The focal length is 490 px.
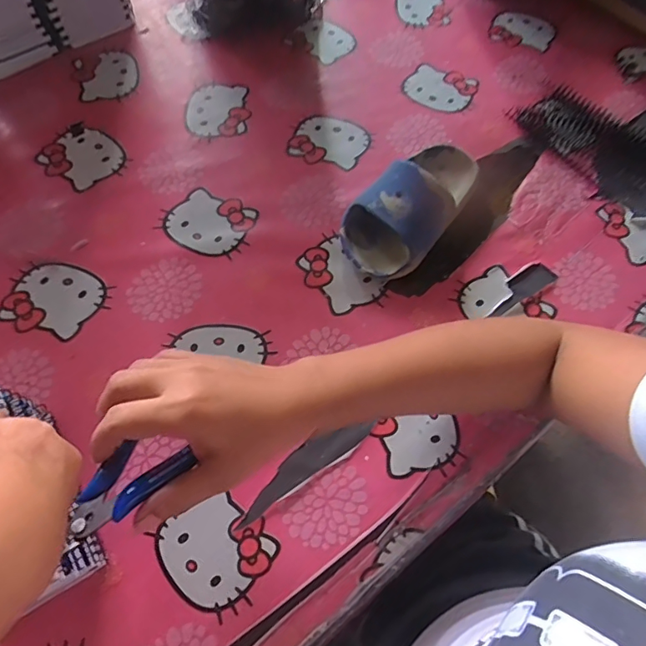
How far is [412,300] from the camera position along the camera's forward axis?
45.4 centimetres

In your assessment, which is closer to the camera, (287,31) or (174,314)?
(174,314)

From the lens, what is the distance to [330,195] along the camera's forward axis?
19.81 inches

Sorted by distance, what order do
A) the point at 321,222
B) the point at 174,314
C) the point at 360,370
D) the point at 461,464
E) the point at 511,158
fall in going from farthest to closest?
the point at 511,158, the point at 321,222, the point at 174,314, the point at 461,464, the point at 360,370

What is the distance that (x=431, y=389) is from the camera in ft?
1.098

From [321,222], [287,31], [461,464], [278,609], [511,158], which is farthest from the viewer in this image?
[287,31]

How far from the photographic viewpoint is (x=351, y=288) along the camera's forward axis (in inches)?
18.05

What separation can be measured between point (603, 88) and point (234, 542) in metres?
0.672

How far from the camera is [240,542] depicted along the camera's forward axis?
36.3 cm

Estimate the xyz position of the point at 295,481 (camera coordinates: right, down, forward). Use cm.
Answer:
(-2.2, 12.5, 38.6)

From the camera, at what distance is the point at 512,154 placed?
554 millimetres

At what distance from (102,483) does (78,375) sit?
0.502 ft

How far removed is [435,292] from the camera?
1.498ft

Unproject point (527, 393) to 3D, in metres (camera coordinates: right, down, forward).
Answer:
(0.144, 0.049, 0.345)

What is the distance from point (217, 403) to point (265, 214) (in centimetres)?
26.6

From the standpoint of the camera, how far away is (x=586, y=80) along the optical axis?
2.088 feet

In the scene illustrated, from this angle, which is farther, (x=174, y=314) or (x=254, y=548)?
(x=174, y=314)

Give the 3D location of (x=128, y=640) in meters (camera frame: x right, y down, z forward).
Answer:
(-0.132, 0.216, 0.335)

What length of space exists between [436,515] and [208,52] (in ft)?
1.874

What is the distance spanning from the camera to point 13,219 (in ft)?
1.564

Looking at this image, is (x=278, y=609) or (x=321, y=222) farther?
(x=321, y=222)

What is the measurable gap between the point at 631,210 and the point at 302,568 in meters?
0.465

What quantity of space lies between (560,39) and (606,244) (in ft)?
1.073
